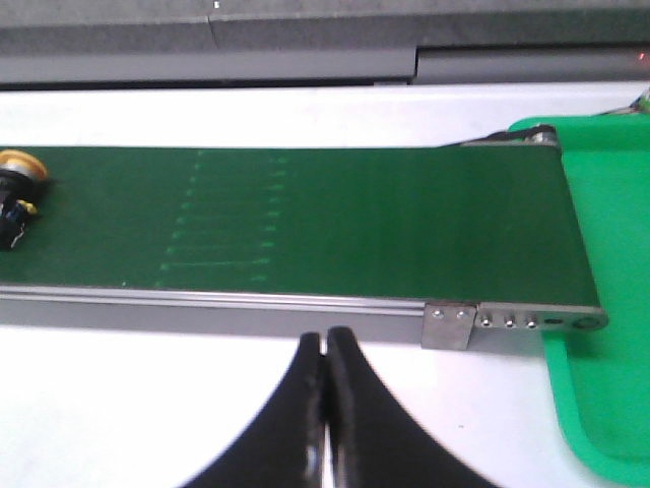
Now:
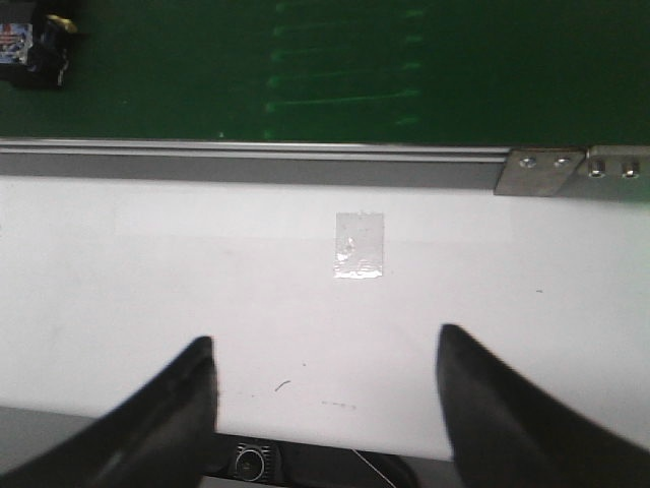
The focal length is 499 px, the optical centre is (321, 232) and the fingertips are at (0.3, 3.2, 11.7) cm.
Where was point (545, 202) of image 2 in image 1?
[461, 355]
